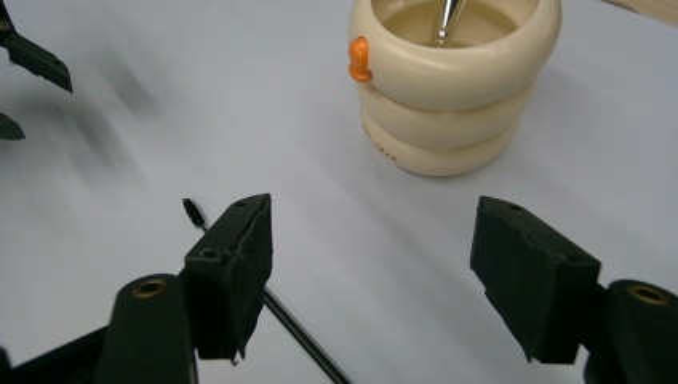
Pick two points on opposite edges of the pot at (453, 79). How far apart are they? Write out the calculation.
True size ≈ 9.0 cm
Opposite edges: (357, 88), (531, 88)
Size in pixels = 531 - 357 = 174 px
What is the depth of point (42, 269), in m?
0.253
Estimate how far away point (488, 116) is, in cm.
17.4
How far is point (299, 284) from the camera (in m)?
0.214
